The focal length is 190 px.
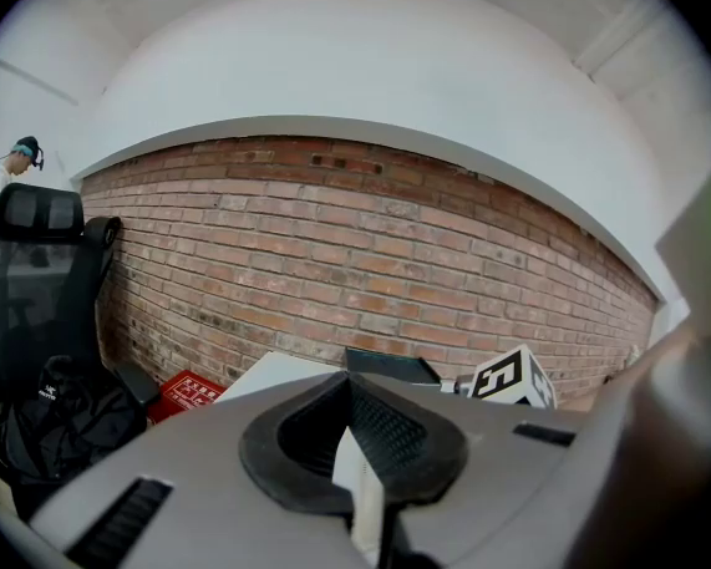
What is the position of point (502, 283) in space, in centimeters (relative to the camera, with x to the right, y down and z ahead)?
(49.7, -0.2, 54.8)

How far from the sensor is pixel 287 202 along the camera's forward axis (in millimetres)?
538

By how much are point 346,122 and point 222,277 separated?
611 mm

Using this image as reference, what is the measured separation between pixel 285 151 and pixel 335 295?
513 millimetres

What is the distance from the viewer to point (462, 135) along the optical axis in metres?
0.380

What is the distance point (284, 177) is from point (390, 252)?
41.6 cm

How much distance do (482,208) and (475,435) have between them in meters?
0.687

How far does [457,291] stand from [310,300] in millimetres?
456

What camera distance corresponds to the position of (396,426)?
0.215ft

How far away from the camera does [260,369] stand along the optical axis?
1.489 feet

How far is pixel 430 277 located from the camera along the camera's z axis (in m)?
0.549

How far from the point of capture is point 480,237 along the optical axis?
0.539 m

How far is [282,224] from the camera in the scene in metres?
0.543

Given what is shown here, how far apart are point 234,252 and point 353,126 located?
1.725ft

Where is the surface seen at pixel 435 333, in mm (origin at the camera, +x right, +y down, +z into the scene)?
(250, 153, 559)

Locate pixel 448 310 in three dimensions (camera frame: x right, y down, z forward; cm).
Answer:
(29.2, 8.3, 55.5)

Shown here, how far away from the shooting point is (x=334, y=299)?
55.6cm

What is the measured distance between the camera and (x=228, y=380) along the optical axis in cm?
58.0
